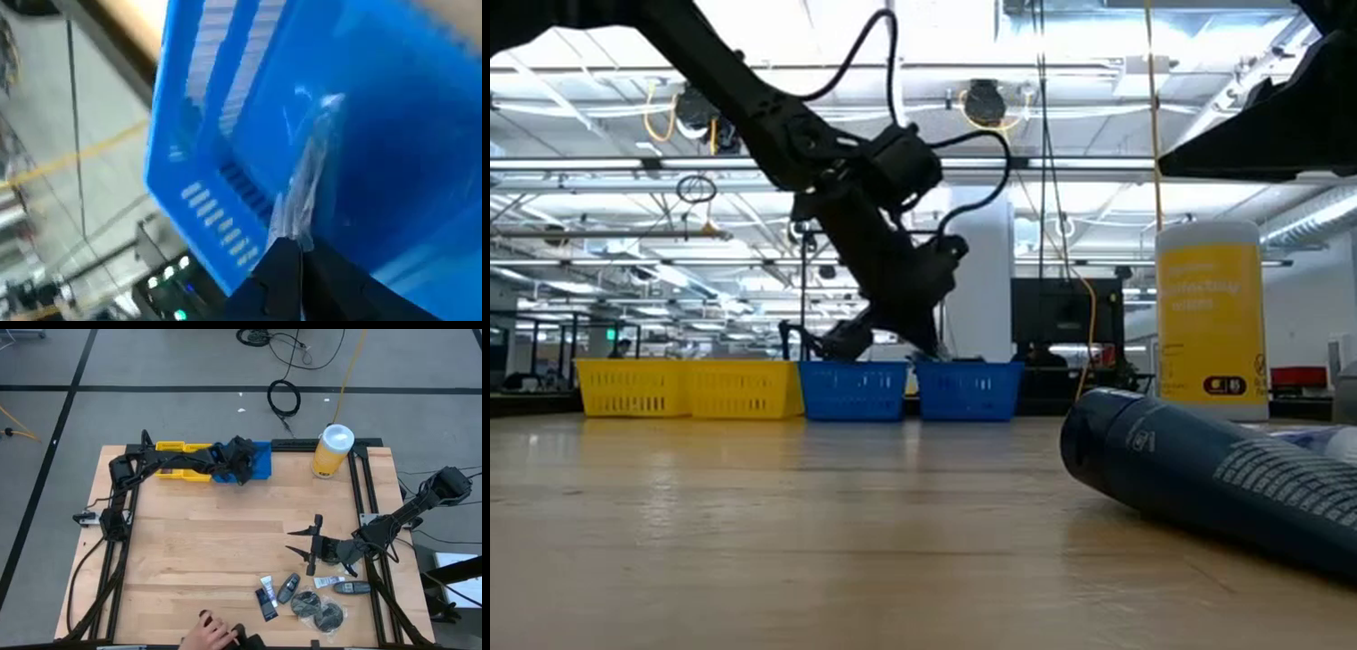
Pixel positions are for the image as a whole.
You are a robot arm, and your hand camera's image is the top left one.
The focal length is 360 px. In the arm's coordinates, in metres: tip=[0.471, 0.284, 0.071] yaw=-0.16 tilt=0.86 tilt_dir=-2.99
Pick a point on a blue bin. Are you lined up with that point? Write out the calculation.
Blue bin: pixel (427, 143)
Where the gripper would land if it went straight down: (400, 172)
Gap right in the picture ≈ 0.007 m
Gap up in the picture ≈ 0.014 m
Picture right, in the arm's axes = (cos(yaw), sin(yaw)) = (cos(-0.16), sin(-0.16)) = (0.987, -0.159)
Picture up, in the arm's axes = (-sin(yaw), cos(yaw)) = (0.159, 0.987)
Move = gap right × picture right + gap up × picture up = 0.007 × (0.987, -0.159) + 0.014 × (0.159, 0.987) = (0.009, 0.013) m
Target = tip + move = (0.471, 0.284) + (0.009, 0.013) = (0.480, 0.297) m
Distance to move = √(0.009² + 0.013²) = 0.016 m
Lined up (within 0.02 m)? 0.016 < 0.02, so yes
